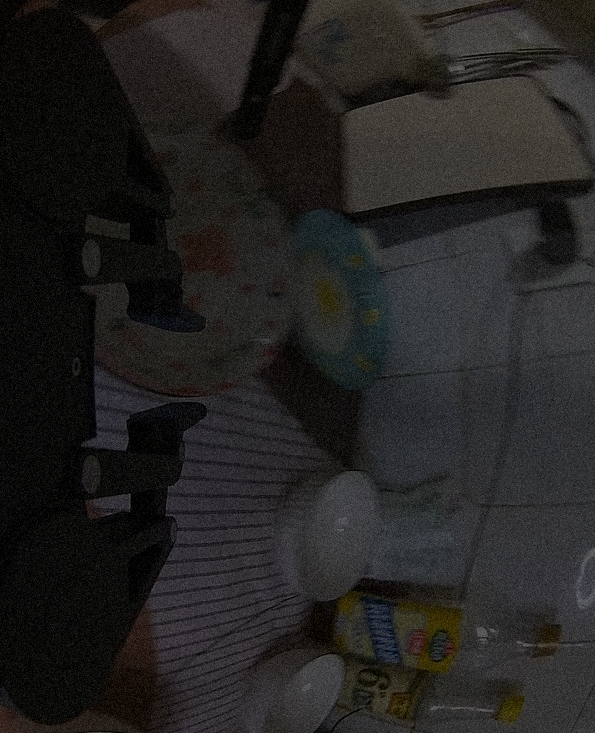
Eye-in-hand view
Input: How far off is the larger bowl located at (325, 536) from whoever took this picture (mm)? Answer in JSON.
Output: {"answer_mm": 322}
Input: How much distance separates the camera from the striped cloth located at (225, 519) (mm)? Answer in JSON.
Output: {"answer_mm": 265}
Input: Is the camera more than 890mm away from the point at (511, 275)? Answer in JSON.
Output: {"answer": false}
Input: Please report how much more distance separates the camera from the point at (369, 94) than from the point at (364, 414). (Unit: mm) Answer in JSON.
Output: {"answer_mm": 82}
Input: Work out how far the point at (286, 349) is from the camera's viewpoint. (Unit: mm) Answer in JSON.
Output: {"answer_mm": 346}
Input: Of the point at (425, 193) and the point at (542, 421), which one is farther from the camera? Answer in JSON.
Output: {"answer": "point at (425, 193)"}
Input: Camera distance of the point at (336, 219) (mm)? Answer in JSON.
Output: {"answer_mm": 397}
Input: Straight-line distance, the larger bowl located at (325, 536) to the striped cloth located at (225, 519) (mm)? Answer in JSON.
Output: {"answer_mm": 109}
